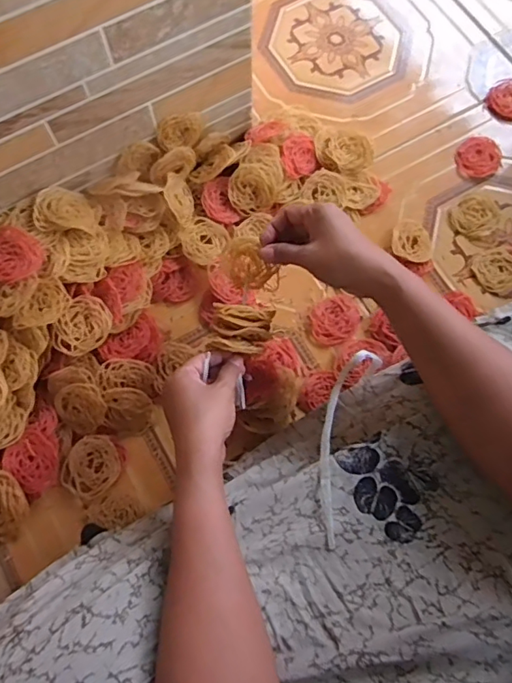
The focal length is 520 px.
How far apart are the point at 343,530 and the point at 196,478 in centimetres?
13.8

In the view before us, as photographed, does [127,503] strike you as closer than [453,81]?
Yes

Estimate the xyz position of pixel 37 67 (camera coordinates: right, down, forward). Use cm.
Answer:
(-19.0, -23.8, 45.3)

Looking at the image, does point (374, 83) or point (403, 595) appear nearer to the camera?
point (403, 595)

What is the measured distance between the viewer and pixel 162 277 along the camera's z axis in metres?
0.64

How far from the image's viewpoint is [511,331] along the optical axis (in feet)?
1.56

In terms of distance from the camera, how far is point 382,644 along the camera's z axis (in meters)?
0.40

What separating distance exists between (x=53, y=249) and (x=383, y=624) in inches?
18.68

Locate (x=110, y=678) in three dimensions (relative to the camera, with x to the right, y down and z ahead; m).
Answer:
(-0.099, 0.229, 0.354)

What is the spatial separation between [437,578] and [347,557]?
74 mm

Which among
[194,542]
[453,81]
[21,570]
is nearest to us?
[194,542]

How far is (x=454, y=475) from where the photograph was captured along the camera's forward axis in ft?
1.51

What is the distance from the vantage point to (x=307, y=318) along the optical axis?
0.63 meters

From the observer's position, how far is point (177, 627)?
0.36m

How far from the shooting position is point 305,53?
76.0 centimetres

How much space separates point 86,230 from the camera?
22.22 inches

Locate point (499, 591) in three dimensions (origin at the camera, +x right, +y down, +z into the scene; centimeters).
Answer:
(19.2, 19.8, 41.3)

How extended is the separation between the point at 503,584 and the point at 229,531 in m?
0.22

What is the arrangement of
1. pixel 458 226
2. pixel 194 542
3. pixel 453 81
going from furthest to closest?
1. pixel 453 81
2. pixel 458 226
3. pixel 194 542

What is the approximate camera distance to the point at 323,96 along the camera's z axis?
0.74m

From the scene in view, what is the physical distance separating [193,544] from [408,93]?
2.192 ft

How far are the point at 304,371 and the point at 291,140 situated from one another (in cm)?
30.1

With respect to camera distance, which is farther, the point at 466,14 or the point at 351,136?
the point at 466,14
